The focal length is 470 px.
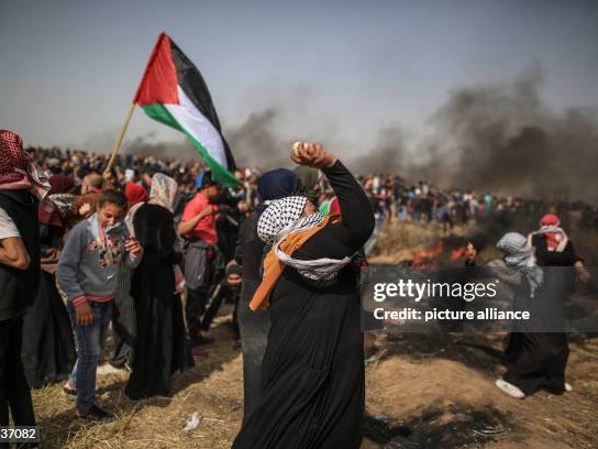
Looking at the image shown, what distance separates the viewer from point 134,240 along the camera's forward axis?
3.95 m

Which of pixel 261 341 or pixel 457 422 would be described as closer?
pixel 261 341

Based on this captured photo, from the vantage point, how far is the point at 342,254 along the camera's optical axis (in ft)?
6.95

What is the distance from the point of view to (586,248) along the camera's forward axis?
11.6m

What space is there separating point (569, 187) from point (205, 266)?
1149 inches

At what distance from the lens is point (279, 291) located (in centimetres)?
232

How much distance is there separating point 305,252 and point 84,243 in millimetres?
2125

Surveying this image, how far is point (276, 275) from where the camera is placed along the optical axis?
228cm

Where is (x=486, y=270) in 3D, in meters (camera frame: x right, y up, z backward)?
(2.15, -0.52, -5.38)

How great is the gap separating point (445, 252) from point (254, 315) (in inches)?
400

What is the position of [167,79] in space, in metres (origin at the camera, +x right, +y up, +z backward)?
(-1.75, 1.93, -6.29)

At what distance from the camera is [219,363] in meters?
5.39

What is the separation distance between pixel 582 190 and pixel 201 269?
2776cm

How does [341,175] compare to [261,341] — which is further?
[261,341]

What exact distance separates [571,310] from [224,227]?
5055 mm

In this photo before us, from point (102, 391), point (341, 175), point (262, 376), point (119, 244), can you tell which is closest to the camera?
point (341, 175)

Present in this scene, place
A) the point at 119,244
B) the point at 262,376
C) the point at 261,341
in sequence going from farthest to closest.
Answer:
the point at 119,244 > the point at 261,341 > the point at 262,376

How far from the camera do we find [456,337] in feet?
22.0

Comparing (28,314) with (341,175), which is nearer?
(341,175)

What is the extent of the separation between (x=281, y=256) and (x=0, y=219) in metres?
1.59

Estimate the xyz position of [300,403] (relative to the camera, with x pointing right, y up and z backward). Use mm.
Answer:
(8, -811, -2133)

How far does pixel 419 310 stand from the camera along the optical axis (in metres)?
4.27

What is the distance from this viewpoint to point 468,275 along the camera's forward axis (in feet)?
17.9
